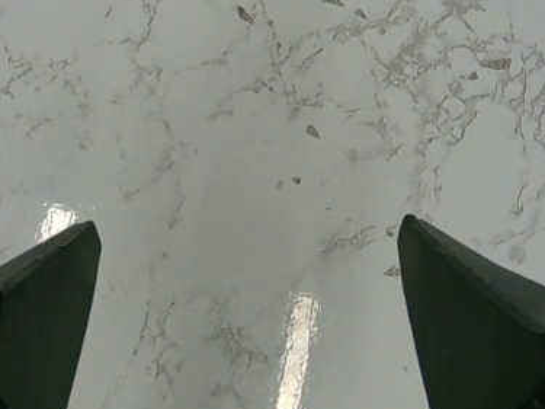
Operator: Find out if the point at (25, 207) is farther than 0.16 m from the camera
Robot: yes
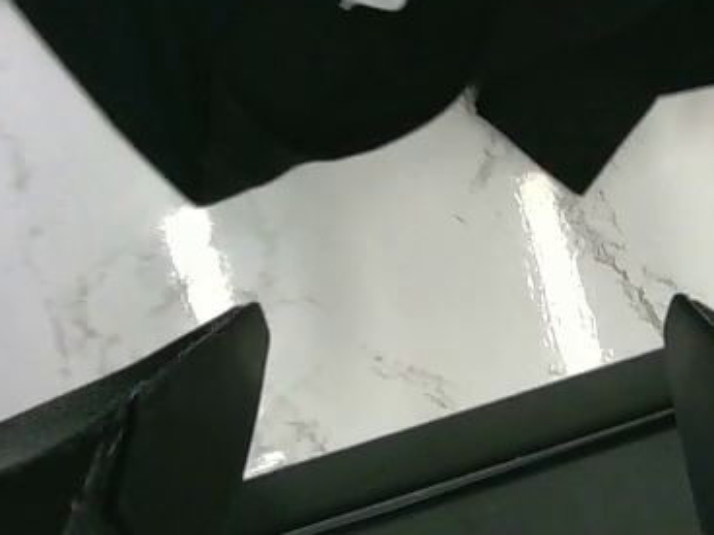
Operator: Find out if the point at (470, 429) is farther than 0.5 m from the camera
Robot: no
